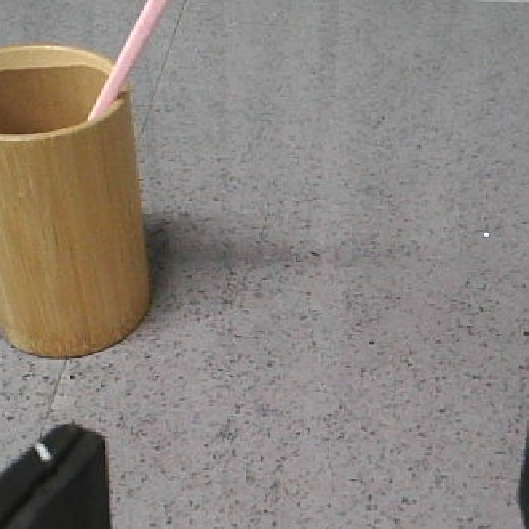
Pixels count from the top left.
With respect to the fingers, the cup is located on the left.
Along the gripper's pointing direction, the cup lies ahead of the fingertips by 218 mm.
